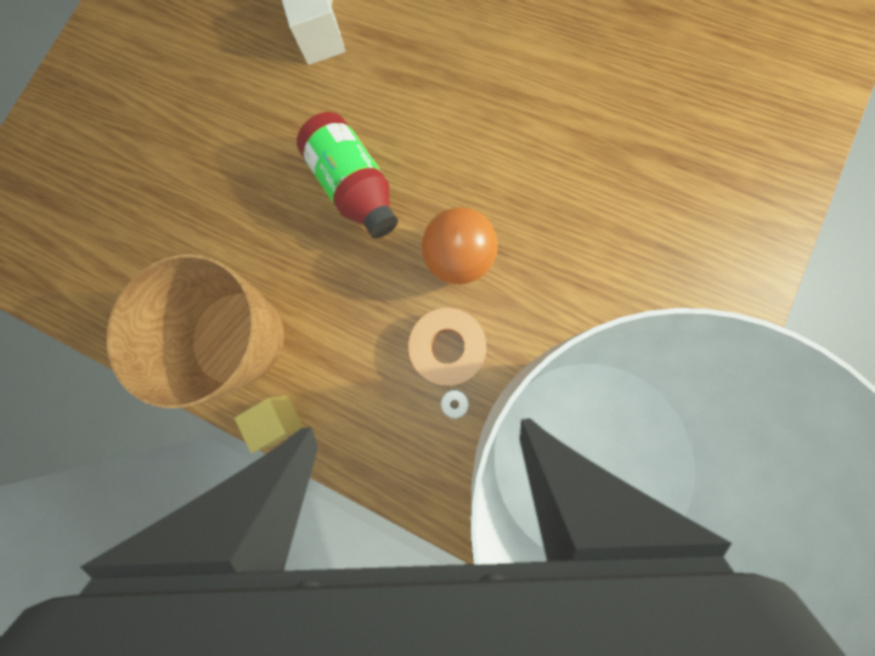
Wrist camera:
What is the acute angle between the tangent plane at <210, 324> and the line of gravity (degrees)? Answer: 90
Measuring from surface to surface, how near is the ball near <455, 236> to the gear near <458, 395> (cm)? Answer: 9.3
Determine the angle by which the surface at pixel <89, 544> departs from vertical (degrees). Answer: 0
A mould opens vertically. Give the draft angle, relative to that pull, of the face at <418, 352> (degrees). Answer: 90
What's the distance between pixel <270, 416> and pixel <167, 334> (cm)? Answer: 13.0
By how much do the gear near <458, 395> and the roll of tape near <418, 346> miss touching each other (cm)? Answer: 0.5
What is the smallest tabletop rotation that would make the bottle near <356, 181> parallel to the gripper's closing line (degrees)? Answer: 59
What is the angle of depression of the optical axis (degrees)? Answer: 81
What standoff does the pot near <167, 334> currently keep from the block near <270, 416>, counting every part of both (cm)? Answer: 2.0
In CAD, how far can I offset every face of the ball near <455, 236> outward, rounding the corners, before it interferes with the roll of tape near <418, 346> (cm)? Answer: 2.2
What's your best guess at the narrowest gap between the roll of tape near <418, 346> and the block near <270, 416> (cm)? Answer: 12.2
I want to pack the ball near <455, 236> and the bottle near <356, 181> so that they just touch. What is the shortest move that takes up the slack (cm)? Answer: 3.1
